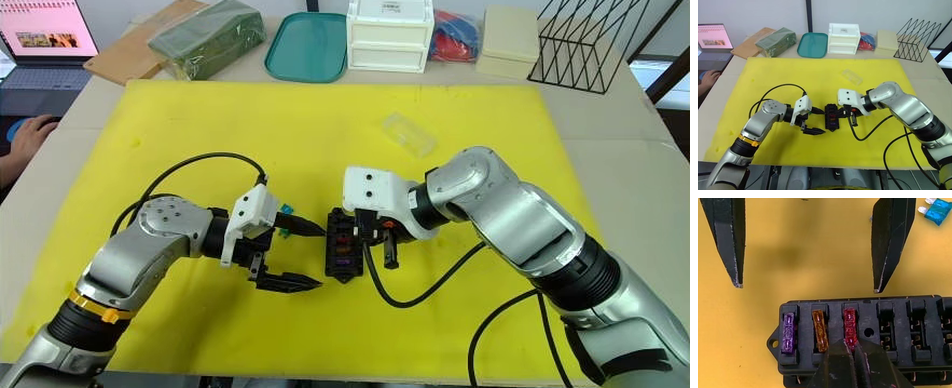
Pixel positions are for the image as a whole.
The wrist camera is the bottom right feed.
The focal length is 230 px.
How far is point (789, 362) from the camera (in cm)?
11.1
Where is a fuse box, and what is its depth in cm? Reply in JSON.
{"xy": [868, 317], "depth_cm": 11.5}
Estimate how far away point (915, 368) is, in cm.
10.9
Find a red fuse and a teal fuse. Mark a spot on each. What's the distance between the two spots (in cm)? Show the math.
Red fuse: pixel (849, 325), depth: about 11.1 cm
Teal fuse: pixel (938, 211), depth: about 15.0 cm
Gap across the image: about 9.9 cm
Depth gap = 15.0 - 11.1 = 3.9 cm
Distance = sqrt(gap across the image^2 + depth gap^2) = sqrt(9.9^2 + 3.9^2) = 10.6 cm
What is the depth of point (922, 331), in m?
0.112
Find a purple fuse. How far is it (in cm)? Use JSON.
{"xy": [789, 333], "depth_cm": 11.3}
